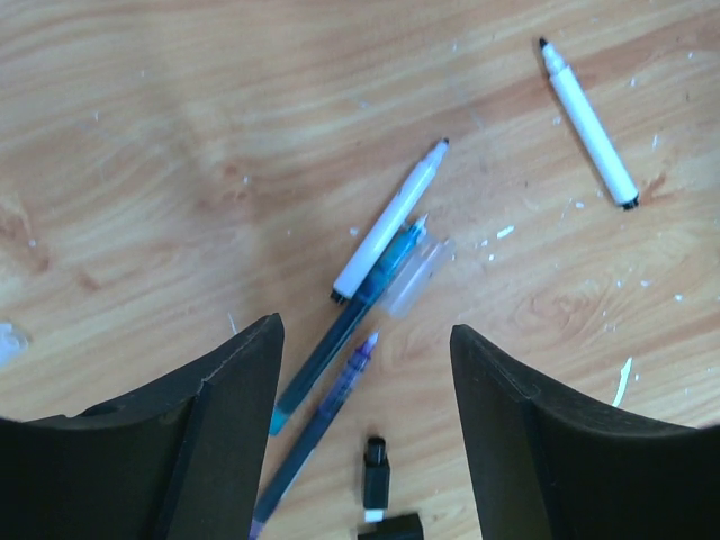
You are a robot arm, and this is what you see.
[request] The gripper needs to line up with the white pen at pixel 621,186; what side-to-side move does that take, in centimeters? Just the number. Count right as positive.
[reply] 11.4
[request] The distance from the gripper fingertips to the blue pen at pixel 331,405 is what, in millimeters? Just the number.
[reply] 73
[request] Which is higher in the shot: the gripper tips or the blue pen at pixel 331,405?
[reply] the gripper tips
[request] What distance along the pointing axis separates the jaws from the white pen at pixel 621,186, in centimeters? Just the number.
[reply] 7.8
